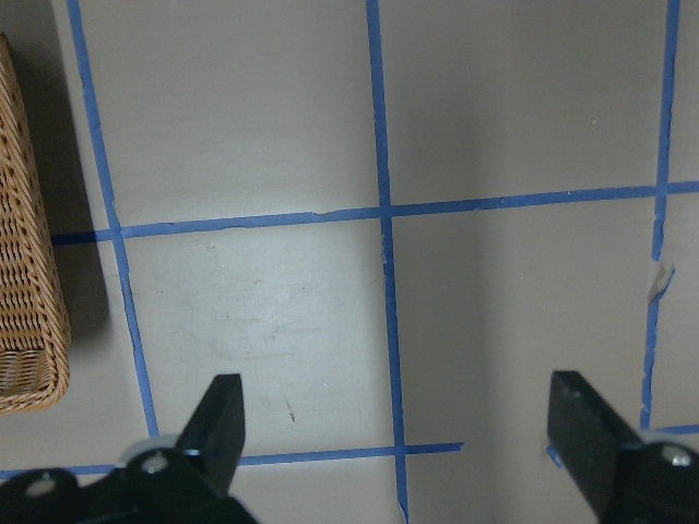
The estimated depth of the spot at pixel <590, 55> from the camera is 16.0 in.
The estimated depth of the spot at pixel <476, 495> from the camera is 19.8 in.
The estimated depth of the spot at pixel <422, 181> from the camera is 16.9 in.
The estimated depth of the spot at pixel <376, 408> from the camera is 18.9 in.
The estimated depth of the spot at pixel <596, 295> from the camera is 17.9 in.
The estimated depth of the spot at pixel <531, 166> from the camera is 16.8 in.
